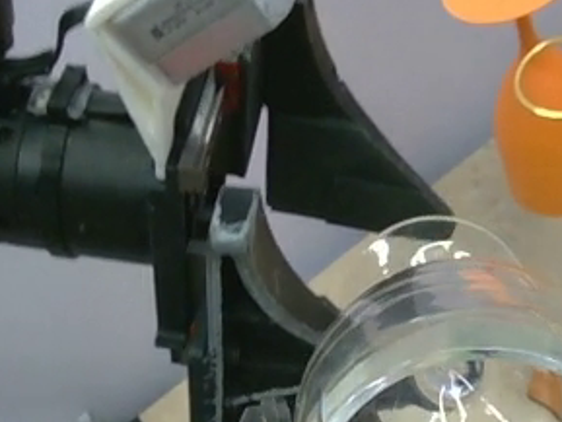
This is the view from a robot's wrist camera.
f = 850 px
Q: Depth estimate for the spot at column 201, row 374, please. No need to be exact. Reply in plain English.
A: The z-distance from the camera to the spot at column 201, row 374 is 257 mm.
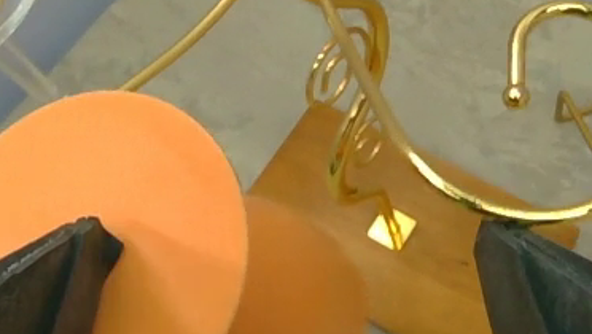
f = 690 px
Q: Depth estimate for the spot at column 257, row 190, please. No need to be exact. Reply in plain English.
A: The z-distance from the camera to the spot at column 257, row 190 is 517 mm.
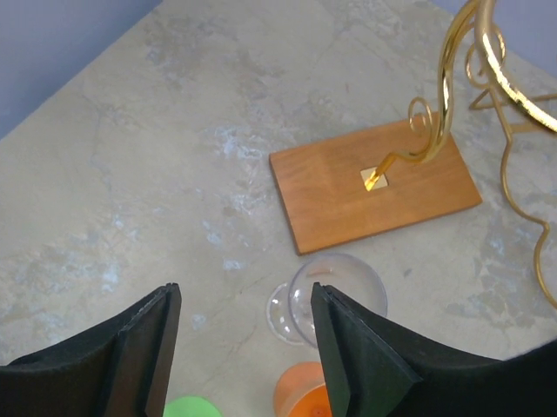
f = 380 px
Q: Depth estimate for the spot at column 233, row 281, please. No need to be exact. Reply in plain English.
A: The z-distance from the camera to the spot at column 233, row 281 is 412 mm.
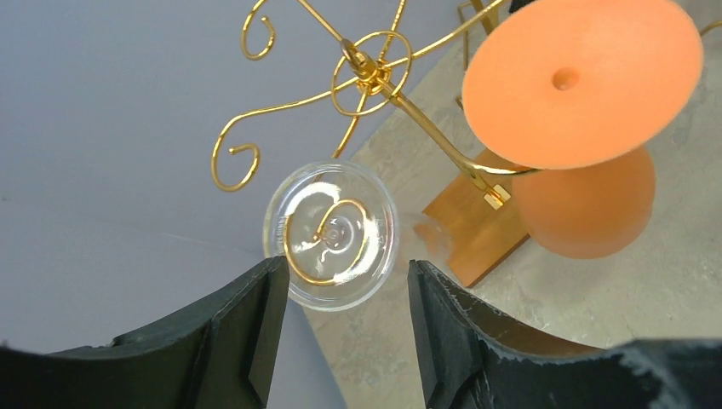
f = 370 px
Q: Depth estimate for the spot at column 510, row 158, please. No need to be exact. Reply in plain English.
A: The z-distance from the camera to the spot at column 510, row 158 is 132 mm.
